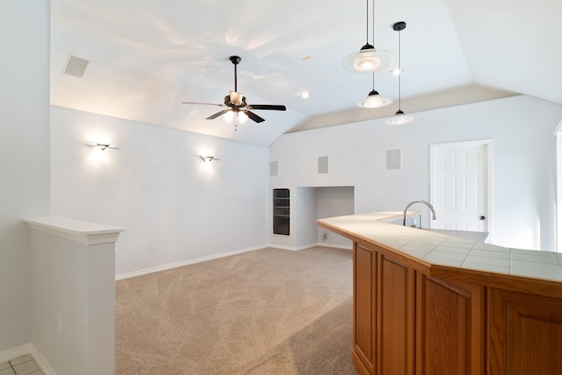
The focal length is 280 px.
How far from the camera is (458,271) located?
961mm

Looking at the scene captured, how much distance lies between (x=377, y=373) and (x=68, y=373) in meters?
2.06

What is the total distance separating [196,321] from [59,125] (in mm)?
3447

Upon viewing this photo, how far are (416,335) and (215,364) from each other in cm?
173

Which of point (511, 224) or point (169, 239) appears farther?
point (169, 239)

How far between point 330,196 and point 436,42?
449cm

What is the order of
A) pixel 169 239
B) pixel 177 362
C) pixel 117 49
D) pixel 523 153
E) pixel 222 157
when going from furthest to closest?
pixel 222 157 → pixel 169 239 → pixel 523 153 → pixel 117 49 → pixel 177 362

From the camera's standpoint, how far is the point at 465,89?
4941 mm

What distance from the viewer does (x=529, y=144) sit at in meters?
4.26

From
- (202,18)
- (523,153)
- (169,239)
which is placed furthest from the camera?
(169,239)

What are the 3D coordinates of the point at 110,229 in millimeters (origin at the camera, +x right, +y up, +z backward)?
(-1039, -254, -1712)

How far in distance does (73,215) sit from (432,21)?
17.5 ft

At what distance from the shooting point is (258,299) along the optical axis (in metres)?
3.72

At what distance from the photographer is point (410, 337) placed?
1.38 meters

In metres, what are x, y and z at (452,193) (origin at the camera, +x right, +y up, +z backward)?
(3.11, -0.10, -5.00)

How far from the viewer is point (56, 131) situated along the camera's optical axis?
406cm

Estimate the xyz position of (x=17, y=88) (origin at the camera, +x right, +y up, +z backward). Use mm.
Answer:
(-2361, 890, -2537)

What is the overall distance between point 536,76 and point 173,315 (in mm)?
5268

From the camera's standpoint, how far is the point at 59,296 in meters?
2.05

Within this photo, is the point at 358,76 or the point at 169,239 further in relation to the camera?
the point at 169,239

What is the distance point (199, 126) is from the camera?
571 cm

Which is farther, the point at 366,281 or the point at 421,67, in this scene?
the point at 421,67

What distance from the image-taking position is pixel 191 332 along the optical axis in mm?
2838
